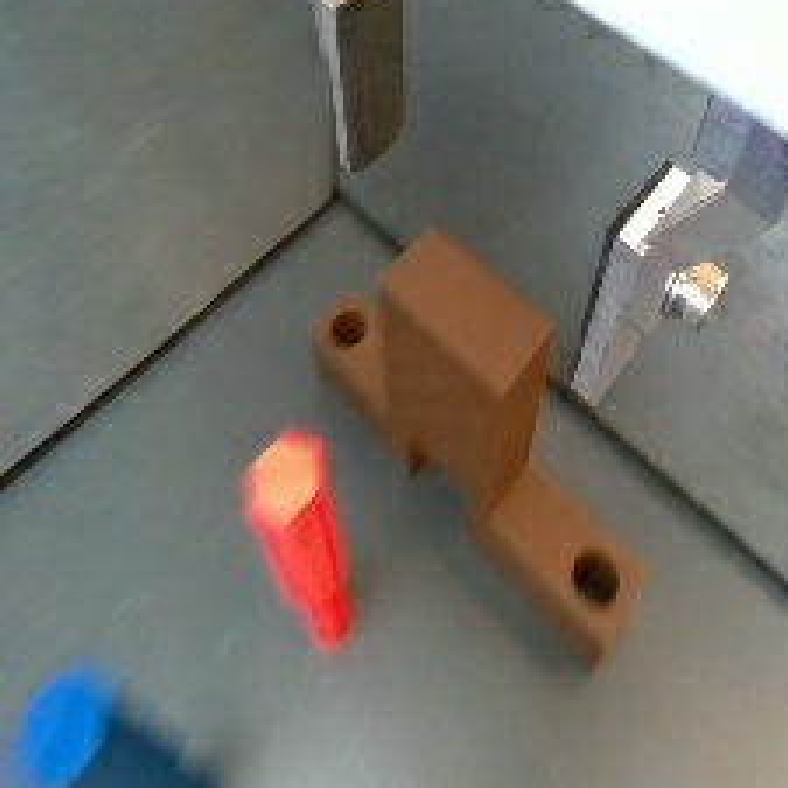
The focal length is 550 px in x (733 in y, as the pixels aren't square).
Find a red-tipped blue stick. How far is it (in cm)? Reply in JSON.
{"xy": [302, 537], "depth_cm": 17.0}
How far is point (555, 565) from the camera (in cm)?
22.5
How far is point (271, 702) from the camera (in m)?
0.227
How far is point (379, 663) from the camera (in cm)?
23.5
